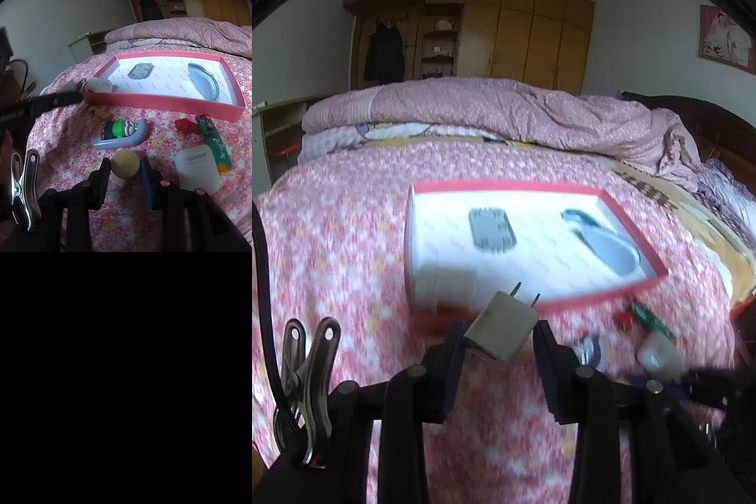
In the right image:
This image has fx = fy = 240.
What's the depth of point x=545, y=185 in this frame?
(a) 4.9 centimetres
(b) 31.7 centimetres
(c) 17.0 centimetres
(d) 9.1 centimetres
b

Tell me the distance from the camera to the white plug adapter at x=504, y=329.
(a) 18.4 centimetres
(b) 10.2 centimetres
b

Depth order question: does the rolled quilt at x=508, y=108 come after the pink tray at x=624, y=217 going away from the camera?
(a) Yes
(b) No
a

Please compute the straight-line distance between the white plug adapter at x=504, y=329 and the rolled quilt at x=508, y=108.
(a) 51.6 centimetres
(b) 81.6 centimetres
b

